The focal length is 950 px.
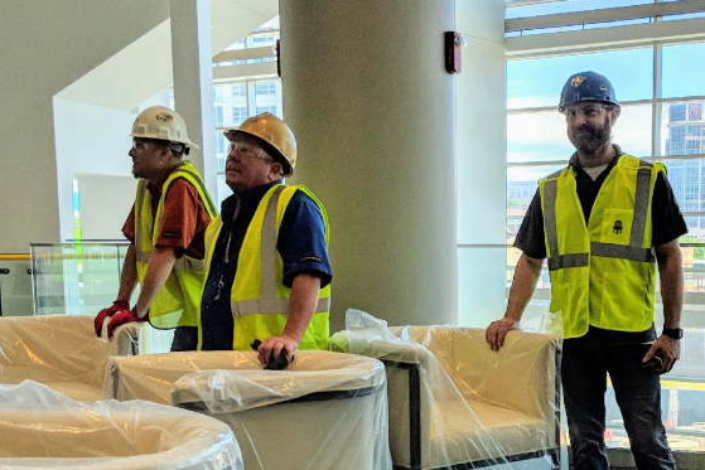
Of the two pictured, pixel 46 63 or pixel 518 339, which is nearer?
pixel 518 339

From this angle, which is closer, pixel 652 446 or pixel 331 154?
pixel 652 446

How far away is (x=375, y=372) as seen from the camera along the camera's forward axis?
6.59ft

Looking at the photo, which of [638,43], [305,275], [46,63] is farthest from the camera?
[638,43]

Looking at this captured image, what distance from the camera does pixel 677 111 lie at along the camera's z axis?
10.2 m

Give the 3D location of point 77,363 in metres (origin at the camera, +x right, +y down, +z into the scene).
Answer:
(-0.97, 0.47, 3.49)

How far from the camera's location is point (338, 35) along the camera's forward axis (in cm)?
364

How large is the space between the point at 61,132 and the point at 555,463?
509 centimetres

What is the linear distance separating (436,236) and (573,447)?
1.18 m

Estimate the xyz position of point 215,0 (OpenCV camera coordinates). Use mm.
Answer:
(-880, -1521, 6554)

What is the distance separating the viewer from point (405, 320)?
12.2 feet

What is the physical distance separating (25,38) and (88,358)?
419cm

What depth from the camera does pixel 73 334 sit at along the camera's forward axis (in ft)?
11.5

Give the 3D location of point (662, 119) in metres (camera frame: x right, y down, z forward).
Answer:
(3.43, -1.28, 10.34)

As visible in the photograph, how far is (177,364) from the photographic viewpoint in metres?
2.20

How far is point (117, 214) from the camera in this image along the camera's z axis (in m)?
8.03

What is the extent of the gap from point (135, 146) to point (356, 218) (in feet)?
2.79

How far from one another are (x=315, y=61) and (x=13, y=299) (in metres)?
3.01

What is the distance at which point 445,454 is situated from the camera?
2.52 meters

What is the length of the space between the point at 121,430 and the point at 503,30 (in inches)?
377

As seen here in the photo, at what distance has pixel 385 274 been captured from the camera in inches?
145

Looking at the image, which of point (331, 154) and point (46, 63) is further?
point (46, 63)

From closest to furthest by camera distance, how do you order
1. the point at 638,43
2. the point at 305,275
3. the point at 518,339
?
the point at 305,275
the point at 518,339
the point at 638,43
